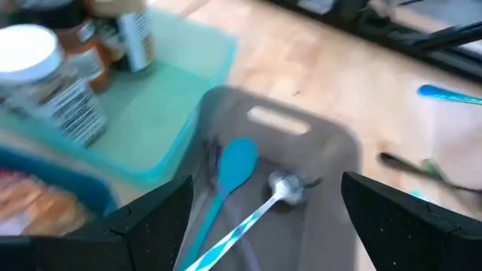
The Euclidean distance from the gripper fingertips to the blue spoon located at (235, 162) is 142 mm.
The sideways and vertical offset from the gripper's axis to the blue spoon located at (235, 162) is 18 mm left and 54 mm down.
